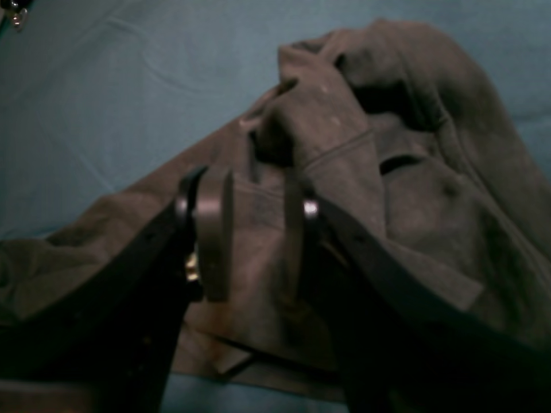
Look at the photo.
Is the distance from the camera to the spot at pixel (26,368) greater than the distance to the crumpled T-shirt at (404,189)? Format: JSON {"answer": false}
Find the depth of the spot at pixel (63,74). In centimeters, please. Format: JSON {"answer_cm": 38.6}
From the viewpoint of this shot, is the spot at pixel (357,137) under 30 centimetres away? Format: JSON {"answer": true}
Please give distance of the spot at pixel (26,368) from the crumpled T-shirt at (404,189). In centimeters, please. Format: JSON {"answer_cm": 15.6}
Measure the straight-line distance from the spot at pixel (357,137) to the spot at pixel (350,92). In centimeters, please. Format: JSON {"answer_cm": 2.4}
